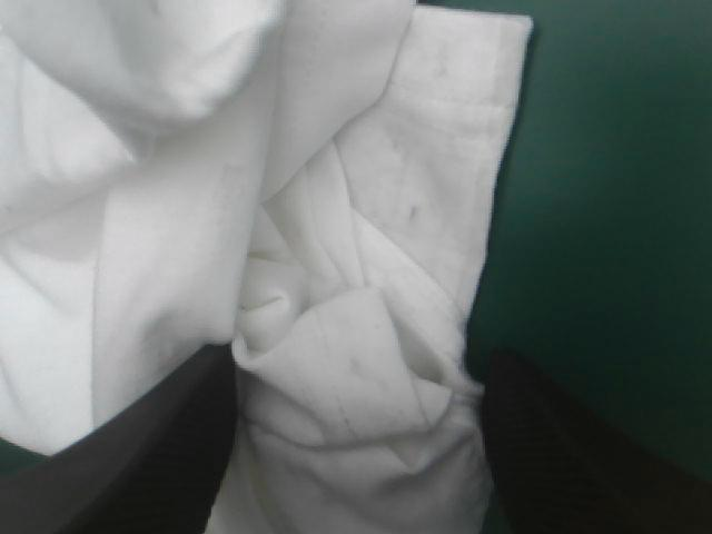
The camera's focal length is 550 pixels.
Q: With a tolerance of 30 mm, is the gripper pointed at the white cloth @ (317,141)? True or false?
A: False.
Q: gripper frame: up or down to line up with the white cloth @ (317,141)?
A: Up.
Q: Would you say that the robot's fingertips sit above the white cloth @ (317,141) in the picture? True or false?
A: False.
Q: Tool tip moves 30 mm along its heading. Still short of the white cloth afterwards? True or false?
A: False.
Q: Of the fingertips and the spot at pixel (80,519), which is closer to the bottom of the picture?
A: The spot at pixel (80,519).
